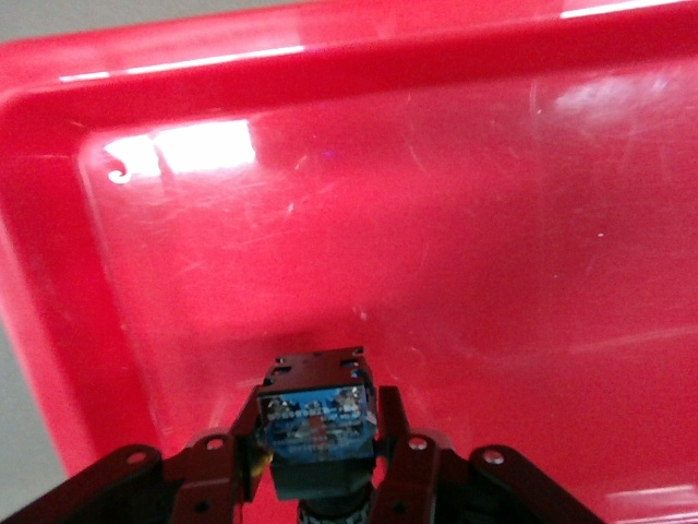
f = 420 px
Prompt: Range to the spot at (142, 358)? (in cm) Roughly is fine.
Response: 18 cm

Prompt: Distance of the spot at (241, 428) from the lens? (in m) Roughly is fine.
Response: 0.13 m

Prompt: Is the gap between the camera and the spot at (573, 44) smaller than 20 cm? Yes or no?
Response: Yes

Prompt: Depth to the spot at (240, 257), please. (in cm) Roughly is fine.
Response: 17 cm

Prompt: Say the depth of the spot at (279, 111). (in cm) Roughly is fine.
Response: 15 cm

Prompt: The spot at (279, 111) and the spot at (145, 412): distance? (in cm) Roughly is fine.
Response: 14 cm

